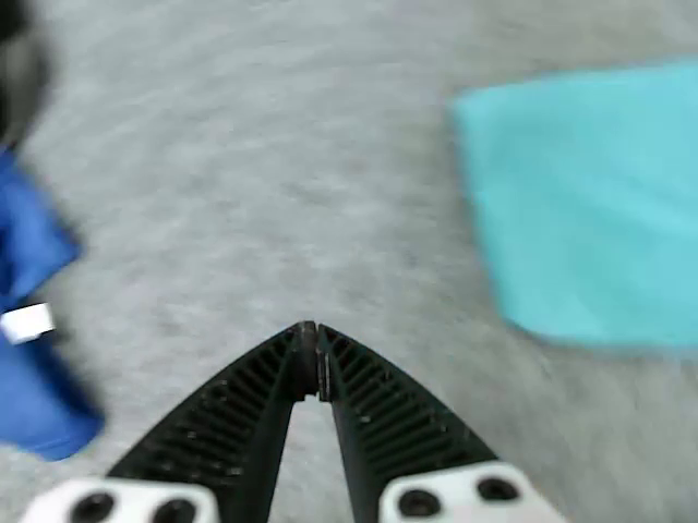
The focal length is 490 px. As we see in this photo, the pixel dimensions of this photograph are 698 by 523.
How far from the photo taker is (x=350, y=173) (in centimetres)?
27.2

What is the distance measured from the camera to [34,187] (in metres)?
0.261

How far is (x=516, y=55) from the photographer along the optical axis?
0.916 feet

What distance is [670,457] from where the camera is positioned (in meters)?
0.278

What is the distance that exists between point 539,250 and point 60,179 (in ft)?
0.861

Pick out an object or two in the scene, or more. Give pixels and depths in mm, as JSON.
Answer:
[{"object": "blue shirt", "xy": [38, 403], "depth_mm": 232}, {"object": "folded teal shirt", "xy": [588, 207], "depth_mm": 280}]

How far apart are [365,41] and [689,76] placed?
189 mm

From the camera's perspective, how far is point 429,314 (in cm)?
27.2

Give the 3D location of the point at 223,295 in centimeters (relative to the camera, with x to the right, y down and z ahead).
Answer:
(-6.0, 2.2, 26.6)

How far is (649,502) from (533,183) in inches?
7.49

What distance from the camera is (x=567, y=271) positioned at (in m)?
0.278

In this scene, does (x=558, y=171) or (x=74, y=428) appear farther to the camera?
(x=558, y=171)

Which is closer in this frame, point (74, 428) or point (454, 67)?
point (74, 428)

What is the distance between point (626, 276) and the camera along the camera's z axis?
11.05 inches

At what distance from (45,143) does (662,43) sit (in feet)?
1.148

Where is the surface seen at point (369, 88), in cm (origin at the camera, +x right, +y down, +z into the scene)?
(1.9, -9.2, 27.4)

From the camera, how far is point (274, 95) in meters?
0.270
